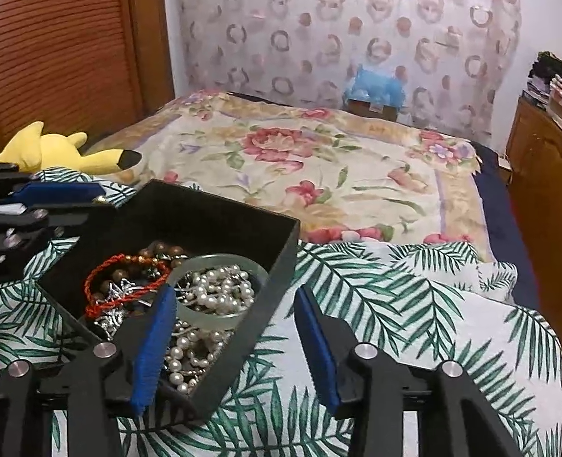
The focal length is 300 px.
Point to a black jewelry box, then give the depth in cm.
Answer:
(237, 226), 21.1 cm

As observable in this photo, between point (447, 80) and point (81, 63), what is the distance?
75.47 inches

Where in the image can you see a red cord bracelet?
(124, 275)

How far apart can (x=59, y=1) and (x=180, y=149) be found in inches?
29.45

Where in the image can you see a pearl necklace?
[222,287]

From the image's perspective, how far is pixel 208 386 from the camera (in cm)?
12.4

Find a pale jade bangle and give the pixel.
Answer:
(210, 319)

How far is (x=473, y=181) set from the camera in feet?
2.991

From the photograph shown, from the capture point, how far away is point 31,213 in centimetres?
10.6

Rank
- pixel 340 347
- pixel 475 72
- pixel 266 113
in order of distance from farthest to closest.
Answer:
pixel 475 72 → pixel 266 113 → pixel 340 347

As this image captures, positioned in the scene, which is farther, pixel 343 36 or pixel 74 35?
pixel 343 36

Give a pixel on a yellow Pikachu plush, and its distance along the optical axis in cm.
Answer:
(61,150), 57.6 cm

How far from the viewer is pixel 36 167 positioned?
1.690 feet

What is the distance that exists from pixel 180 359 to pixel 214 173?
748 mm

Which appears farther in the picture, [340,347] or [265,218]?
[265,218]

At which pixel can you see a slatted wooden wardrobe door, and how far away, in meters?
[41, 10], 0.554 meters

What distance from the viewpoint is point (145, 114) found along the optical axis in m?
1.250

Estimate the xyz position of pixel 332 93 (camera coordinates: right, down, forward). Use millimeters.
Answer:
(364, -871, 1832)

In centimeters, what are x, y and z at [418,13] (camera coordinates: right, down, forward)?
(87.5, -123.3, 132.3)

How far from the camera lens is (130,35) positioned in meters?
0.982

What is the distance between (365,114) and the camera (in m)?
1.581

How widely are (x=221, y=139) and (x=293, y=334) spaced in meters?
0.979

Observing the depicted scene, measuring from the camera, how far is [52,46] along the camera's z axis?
664 mm
